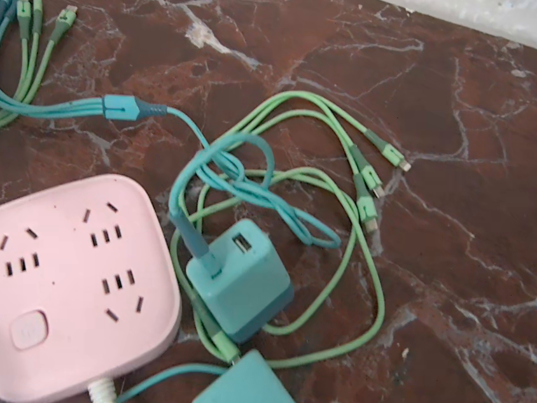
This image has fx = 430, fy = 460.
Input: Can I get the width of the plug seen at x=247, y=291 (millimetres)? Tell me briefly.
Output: Something like 40mm.
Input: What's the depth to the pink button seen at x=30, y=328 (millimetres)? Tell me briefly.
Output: It's roughly 203mm from the lens.
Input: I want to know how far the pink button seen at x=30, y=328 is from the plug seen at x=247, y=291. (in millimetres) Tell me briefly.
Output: Around 103mm, point to point.
